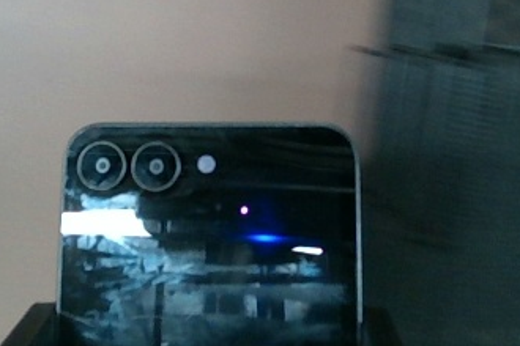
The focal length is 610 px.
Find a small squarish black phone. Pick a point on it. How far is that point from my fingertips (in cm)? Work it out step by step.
Where the fingertips would meet: pixel (214, 331), depth ≈ 16.4 cm
Small squarish black phone: pixel (210, 312), depth ≈ 14.5 cm
Forward = object depth − fingertip depth = 14.5 − 16.4 = -1.9 cm
Right of the fingertips ≈ 0.0 cm
Down from the fingertips ≈ -1.1 cm
Total distance = √(forward² + right² + down²) = √((-1.9)² + 0.0² + (-1.1)²) = 2.2 cm
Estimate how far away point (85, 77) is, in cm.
37.3
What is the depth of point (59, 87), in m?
0.371
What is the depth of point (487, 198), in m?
0.400
